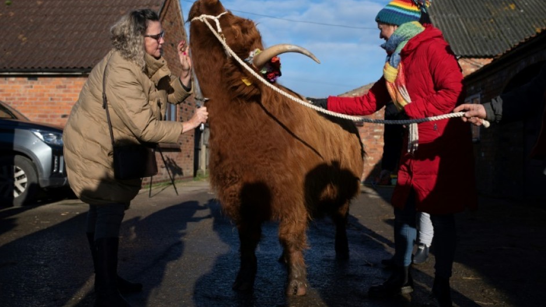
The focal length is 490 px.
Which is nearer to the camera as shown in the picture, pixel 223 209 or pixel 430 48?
pixel 430 48

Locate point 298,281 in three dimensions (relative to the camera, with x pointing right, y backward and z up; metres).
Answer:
(0.20, -3.73, -0.96)

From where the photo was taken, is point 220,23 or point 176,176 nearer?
point 220,23

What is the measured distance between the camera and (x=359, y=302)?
3604mm

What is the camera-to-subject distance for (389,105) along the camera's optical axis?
15.8 feet

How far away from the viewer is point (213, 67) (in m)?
3.66

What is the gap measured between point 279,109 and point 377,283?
5.51 ft

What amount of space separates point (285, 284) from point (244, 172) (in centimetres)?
101

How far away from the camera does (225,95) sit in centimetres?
361

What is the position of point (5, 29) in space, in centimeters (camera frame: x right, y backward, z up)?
(-846, -1562, 393)

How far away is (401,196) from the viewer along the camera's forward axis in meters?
3.51

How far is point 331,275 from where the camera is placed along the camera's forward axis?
4391 mm

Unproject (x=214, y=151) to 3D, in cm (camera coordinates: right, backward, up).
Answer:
(-43, -369, 2)

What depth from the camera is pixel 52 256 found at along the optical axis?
16.1ft

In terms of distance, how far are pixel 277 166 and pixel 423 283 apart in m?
1.67

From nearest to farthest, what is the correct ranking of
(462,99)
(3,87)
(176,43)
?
1. (462,99)
2. (3,87)
3. (176,43)

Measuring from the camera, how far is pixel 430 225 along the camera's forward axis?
4.90 metres

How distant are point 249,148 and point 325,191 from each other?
1.05 meters

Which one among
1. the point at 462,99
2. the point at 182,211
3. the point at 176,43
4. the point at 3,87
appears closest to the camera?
the point at 462,99

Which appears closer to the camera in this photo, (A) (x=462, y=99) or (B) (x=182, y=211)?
(A) (x=462, y=99)

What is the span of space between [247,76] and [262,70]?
16 cm

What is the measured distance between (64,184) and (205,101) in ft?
20.4

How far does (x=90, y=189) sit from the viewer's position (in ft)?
10.8
